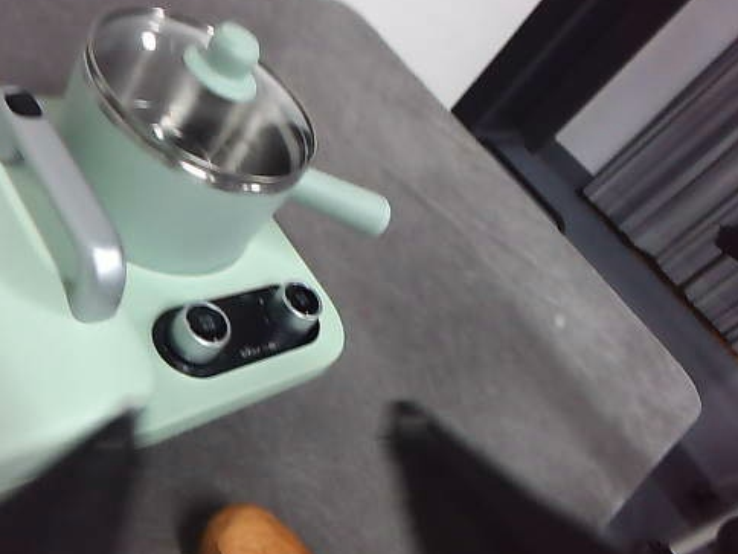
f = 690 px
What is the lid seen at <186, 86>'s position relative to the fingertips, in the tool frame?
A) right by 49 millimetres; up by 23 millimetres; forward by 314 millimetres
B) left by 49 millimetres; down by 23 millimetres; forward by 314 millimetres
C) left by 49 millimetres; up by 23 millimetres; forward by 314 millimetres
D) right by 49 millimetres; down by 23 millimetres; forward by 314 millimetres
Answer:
C)
